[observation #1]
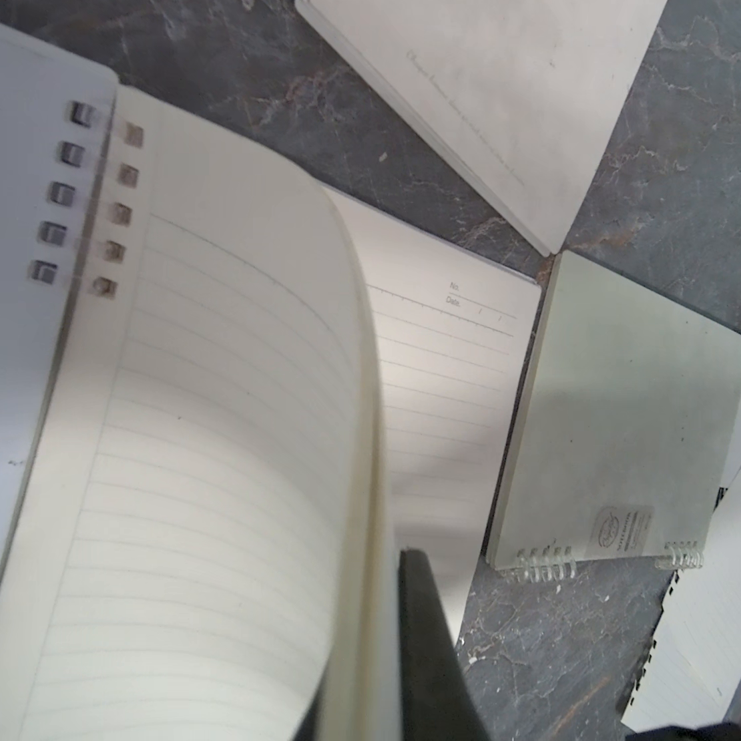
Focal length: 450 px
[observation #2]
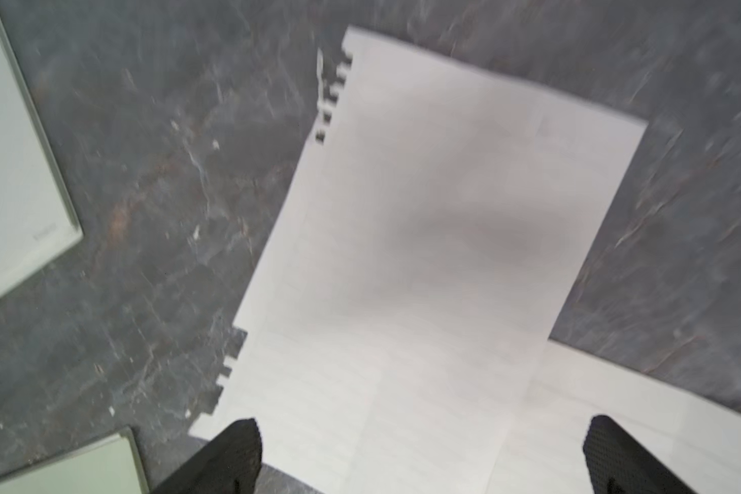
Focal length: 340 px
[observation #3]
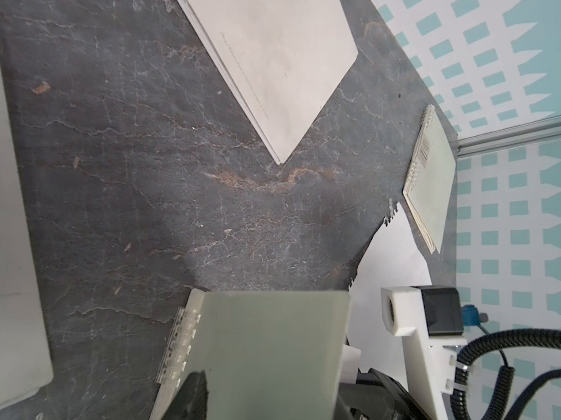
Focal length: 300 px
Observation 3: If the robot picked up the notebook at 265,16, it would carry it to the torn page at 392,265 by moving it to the right in the frame.
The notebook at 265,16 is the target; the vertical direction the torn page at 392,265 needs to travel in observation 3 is up.
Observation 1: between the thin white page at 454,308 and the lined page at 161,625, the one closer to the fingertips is the lined page.
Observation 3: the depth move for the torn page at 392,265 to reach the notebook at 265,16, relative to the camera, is closer
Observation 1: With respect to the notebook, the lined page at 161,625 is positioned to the left in the frame.
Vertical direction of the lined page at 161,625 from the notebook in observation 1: down
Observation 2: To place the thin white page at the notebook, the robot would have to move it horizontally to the left in the image.
